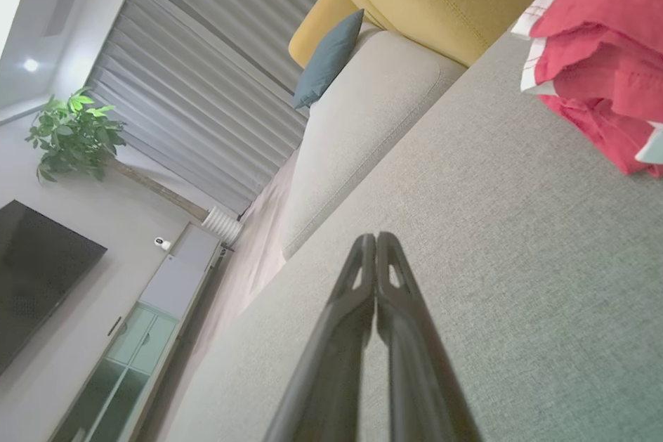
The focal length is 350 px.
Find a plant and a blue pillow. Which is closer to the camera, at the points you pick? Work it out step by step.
Plant: at (74, 135), depth ≈ 289.8 cm
Blue pillow: at (329, 59), depth ≈ 165.1 cm
Comparison: 165.1 < 289.8
Closer to the camera: blue pillow
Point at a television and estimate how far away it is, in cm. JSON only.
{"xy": [0, 288], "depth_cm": 203.0}
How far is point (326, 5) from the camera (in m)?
2.563
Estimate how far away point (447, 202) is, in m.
0.277
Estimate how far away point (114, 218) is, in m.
3.005
